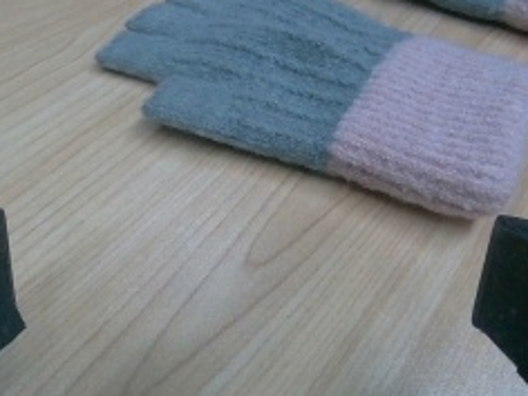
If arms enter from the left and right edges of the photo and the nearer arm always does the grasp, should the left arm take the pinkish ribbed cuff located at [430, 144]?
no
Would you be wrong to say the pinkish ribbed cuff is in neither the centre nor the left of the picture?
no
